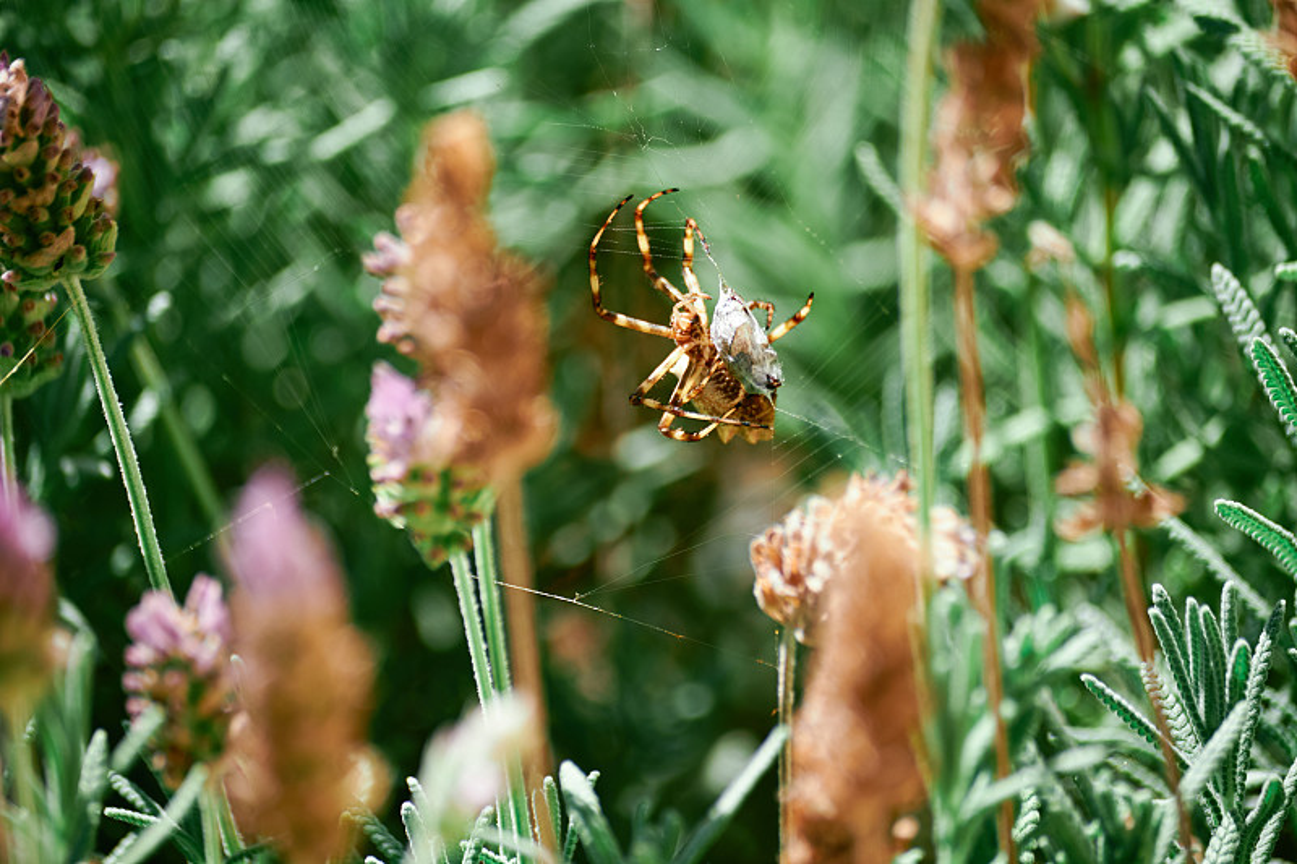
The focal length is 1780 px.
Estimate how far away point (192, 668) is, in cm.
17.0
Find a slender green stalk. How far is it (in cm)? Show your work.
Position in the image: (500, 665)
Edges: (483, 522), (519, 837)
Size in the image = √((519 − 483)² + (837 − 522)²) = 317 px
Real size ≈ 3.5 cm
Depth = focal length × real size ÷ size in the image = 1780 × 3.5 ÷ 317 = 19.7 cm
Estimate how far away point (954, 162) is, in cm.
16.5
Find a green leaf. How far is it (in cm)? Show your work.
Position in the image: (1257, 691)
Edges: (1239, 793), (1281, 600)
Size in the image = √((1281 − 1239)² + (793 − 600)²) = 198 px
Real size ≈ 2.3 cm
Depth = focal length × real size ÷ size in the image = 1780 × 2.3 ÷ 198 = 20.7 cm
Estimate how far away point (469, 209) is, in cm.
14.2
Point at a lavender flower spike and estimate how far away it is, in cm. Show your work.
Position in the image: (182, 675)
Edges: (179, 785), (195, 577)
Size in the image = √((195 − 179)² + (785 − 577)²) = 209 px
Real size ≈ 2.0 cm
Depth = focal length × real size ÷ size in the image = 1780 × 2.0 ÷ 209 = 17.0 cm
